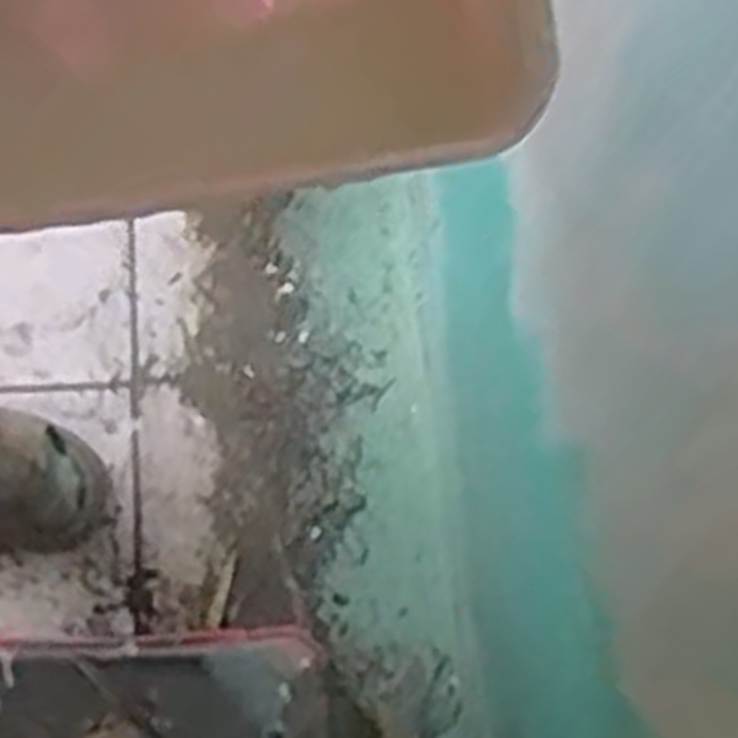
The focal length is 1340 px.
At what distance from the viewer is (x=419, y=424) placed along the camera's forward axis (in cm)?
125.0

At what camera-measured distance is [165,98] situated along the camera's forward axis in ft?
1.21

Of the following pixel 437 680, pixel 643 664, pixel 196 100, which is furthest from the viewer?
pixel 437 680

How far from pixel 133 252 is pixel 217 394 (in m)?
0.16

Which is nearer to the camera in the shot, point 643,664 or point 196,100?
point 196,100

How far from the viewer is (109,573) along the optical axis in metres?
1.21

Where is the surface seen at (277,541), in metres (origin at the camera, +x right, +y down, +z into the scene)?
(-0.083, 0.156, 1.220)

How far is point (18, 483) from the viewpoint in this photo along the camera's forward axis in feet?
3.79

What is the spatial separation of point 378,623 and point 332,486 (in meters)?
0.13

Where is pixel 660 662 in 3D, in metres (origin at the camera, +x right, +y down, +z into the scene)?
(0.133, 0.134, 0.630)

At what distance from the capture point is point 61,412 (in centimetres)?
122.5

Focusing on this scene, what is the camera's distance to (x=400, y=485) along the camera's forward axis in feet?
4.06

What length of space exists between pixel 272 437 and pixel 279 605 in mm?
154

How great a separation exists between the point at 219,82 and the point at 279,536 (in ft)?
2.89

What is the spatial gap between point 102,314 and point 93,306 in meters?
0.01

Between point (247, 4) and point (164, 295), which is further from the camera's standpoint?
point (164, 295)

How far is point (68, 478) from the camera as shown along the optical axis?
1.19m

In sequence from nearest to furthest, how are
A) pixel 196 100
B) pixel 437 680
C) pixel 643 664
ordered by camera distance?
pixel 196 100 < pixel 643 664 < pixel 437 680

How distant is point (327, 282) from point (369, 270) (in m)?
0.04

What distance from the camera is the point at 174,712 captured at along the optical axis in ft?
2.39

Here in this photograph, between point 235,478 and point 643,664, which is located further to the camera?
point 235,478

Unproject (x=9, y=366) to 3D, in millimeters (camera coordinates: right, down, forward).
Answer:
(-334, -2, 1230)

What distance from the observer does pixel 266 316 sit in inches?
50.19
